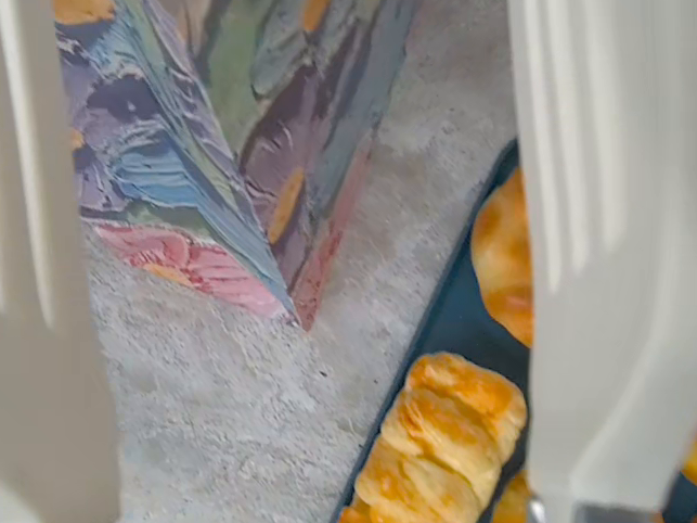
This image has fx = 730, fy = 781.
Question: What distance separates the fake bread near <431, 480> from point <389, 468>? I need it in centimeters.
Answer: About 2.0 cm.

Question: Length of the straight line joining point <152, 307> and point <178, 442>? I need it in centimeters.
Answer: Estimated: 6.9 cm.

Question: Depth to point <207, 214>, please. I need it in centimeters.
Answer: Depth: 27.4 cm.

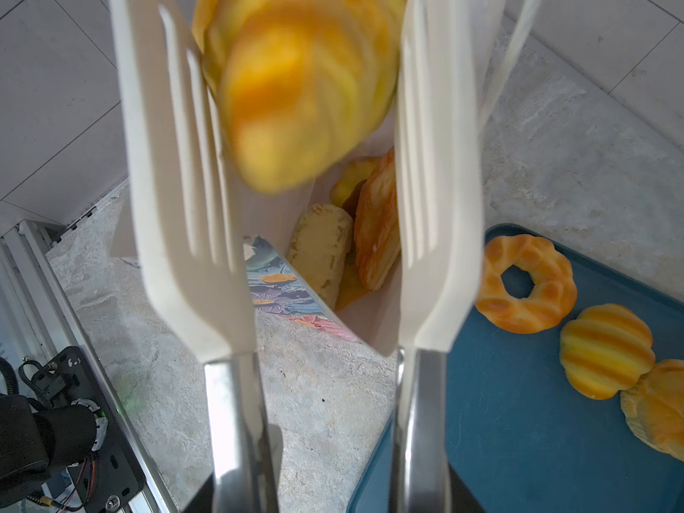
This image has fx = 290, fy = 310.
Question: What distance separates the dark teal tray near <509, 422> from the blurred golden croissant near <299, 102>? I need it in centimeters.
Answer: About 36.1 cm.

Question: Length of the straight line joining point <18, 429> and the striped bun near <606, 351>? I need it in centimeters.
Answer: Estimated: 54.9 cm.

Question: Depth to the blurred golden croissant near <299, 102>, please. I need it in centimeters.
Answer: Depth: 7.8 cm.

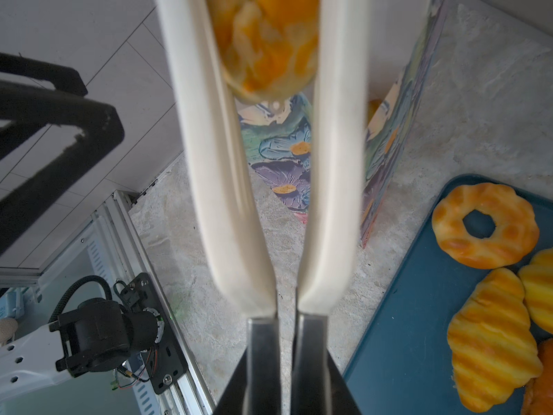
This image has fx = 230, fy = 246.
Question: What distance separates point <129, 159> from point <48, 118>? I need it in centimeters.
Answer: About 49.8 cm.

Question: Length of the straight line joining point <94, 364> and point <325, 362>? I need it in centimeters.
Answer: Estimated: 37.6 cm.

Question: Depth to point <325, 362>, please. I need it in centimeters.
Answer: Depth: 5.8 cm.

